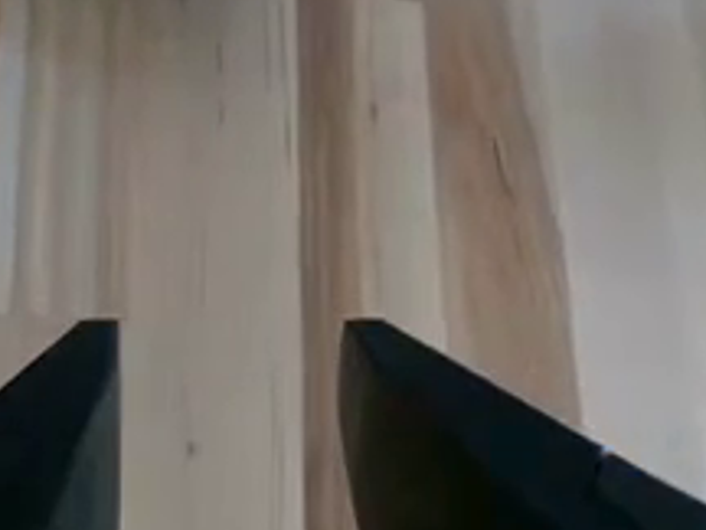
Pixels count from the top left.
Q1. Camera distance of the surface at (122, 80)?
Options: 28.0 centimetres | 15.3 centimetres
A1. 28.0 centimetres

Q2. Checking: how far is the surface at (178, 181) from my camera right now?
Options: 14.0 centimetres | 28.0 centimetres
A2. 28.0 centimetres

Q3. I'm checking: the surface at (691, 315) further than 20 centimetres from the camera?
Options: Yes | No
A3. Yes

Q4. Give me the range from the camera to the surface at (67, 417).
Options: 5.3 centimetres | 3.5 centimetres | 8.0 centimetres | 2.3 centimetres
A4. 8.0 centimetres

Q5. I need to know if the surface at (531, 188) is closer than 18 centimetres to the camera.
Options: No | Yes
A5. No

